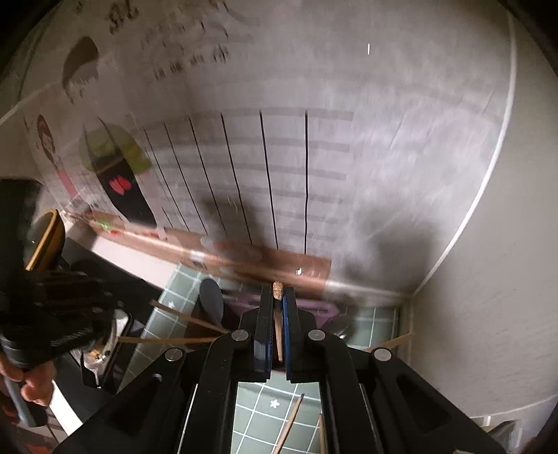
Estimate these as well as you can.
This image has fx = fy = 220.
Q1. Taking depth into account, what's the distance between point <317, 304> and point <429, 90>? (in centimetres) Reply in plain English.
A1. In the real scene, point <317, 304> and point <429, 90> are separated by 26.2 cm, point to point.

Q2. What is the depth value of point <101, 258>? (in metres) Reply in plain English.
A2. Relative to the camera, point <101, 258> sits at a depth of 0.486 m.

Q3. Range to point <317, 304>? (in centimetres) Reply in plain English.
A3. The depth of point <317, 304> is 26.2 cm.

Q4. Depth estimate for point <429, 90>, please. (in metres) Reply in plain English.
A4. Point <429, 90> appears at a camera distance of 0.104 m.

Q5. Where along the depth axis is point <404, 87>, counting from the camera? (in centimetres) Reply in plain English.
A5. Point <404, 87> appears at a camera distance of 11.3 cm.

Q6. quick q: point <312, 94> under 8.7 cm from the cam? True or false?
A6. False

